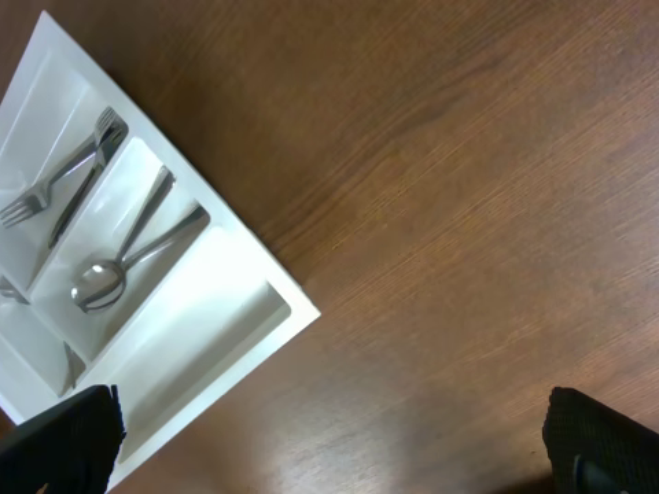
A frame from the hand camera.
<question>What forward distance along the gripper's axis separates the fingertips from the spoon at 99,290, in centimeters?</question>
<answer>About 33.0 centimeters</answer>
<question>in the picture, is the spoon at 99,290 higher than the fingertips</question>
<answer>Yes</answer>
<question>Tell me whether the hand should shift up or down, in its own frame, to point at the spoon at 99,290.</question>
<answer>Down</answer>
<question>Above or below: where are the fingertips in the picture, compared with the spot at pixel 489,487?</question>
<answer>Above</answer>
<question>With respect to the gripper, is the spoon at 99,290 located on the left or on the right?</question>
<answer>Left</answer>
